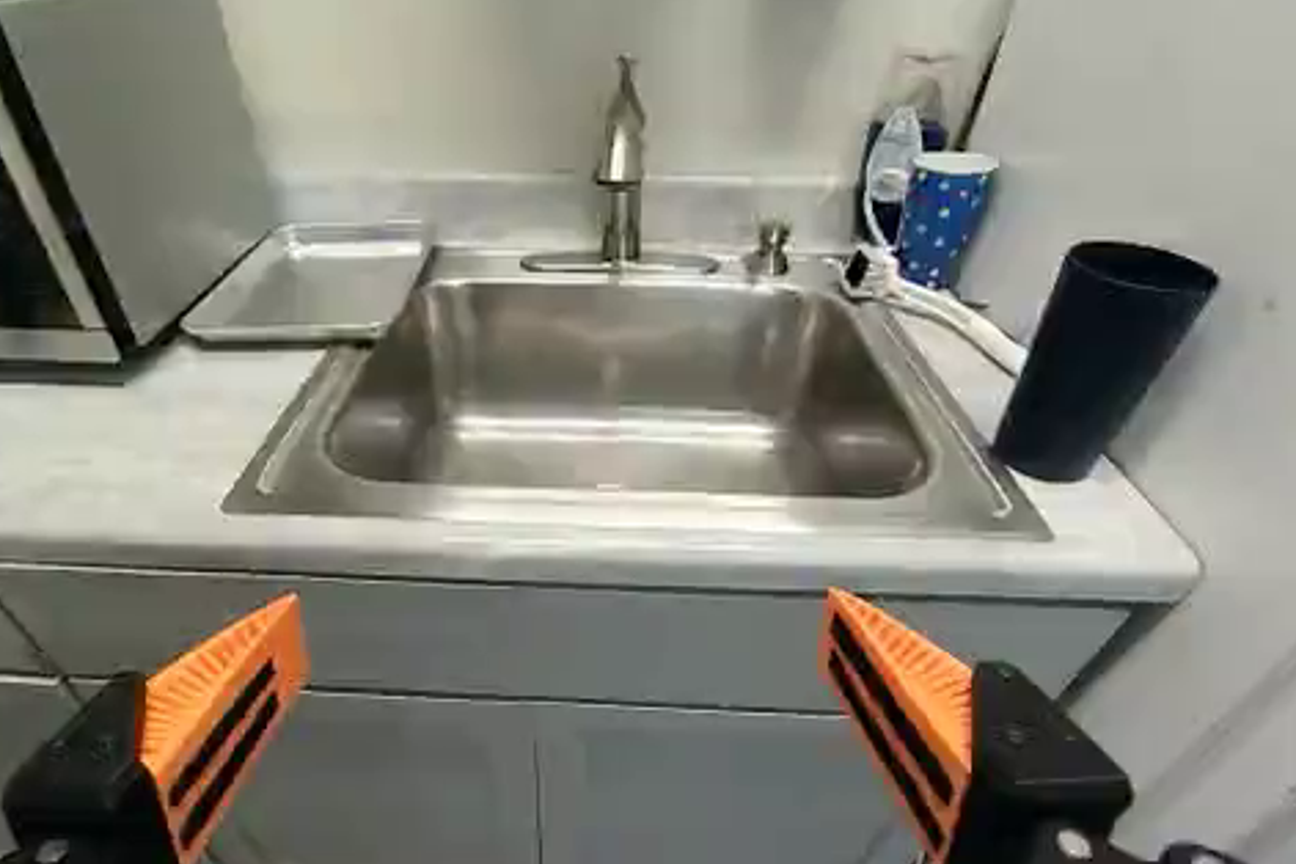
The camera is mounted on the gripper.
Is a small rightward camera yaw a good way to centre the blue dotted cup?
Answer:
yes
To find the blue dotted cup in a copy of this photo flipped top-to-bottom, should you look on the left or right?
Answer:
right
